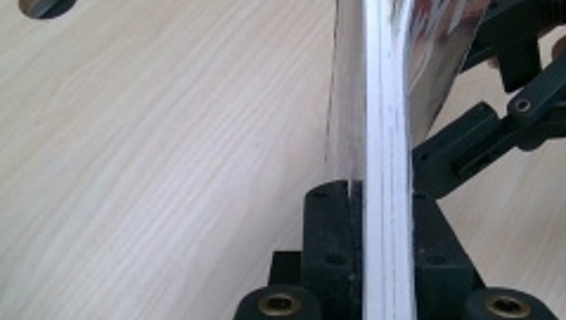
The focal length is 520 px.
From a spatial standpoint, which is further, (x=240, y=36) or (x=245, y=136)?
(x=240, y=36)

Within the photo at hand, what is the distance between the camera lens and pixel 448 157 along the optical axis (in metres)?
0.179

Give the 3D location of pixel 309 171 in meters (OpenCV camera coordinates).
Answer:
(0.019, 0.009, 0.371)

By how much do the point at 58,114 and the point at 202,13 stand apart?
0.144 metres

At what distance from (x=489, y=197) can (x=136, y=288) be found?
0.810 ft

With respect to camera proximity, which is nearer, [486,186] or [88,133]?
[486,186]

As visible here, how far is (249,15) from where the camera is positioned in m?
0.447

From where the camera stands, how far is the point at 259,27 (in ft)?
1.447

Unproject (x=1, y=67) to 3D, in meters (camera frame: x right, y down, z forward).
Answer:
(-0.223, -0.072, 0.432)

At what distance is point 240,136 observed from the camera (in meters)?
0.388

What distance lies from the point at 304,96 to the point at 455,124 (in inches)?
9.15

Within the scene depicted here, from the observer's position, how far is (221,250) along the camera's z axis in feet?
1.129

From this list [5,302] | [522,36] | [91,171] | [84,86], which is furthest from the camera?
[84,86]

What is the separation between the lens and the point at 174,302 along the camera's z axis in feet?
1.077

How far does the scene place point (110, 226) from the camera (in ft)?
1.172

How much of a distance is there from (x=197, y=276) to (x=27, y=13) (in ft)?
0.950

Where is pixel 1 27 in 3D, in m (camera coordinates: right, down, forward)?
(-0.232, -0.109, 0.453)

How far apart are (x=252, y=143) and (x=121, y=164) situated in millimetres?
95

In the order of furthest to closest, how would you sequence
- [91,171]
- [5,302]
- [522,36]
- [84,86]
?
[84,86] > [91,171] > [5,302] > [522,36]

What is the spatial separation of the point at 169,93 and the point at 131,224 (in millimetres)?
110

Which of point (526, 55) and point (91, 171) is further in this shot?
point (91, 171)

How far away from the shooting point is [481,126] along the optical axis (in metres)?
0.174

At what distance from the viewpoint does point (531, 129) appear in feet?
0.555
